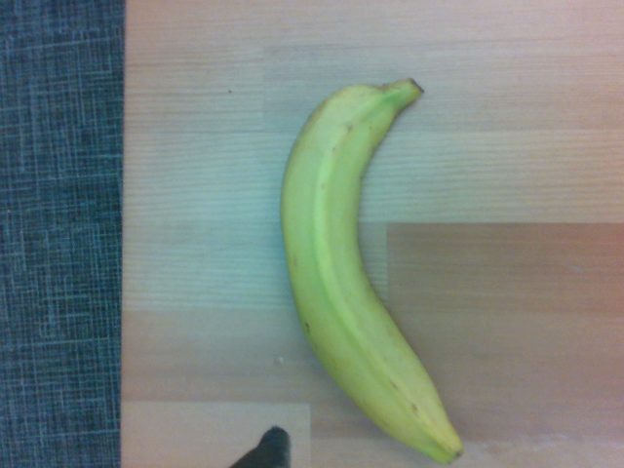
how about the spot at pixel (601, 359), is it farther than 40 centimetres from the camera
Nope.
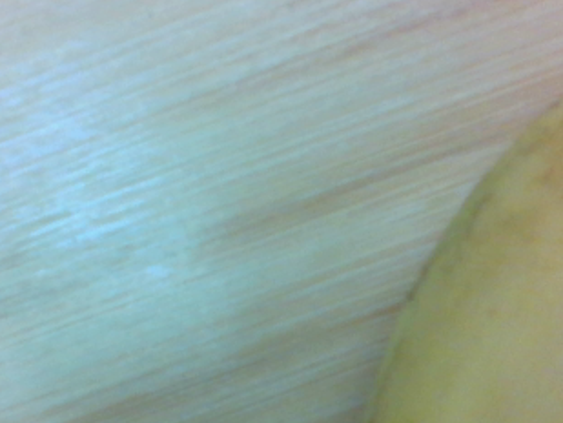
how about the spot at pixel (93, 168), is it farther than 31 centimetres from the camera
Nope.
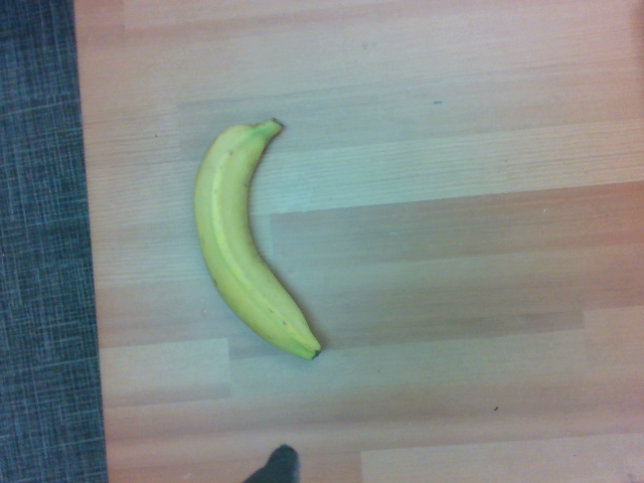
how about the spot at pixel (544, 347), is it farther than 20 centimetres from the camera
Yep.
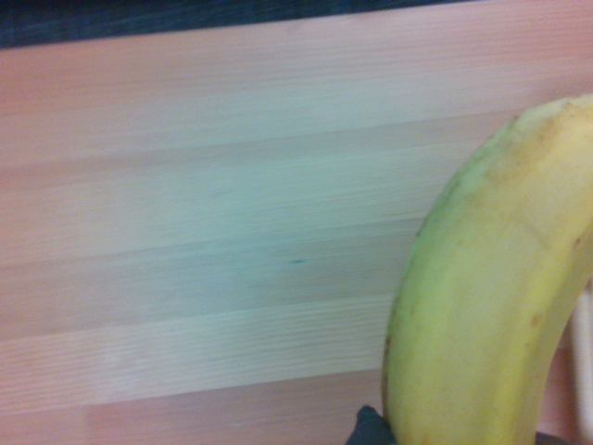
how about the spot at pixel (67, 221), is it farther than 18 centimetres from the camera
Yep.
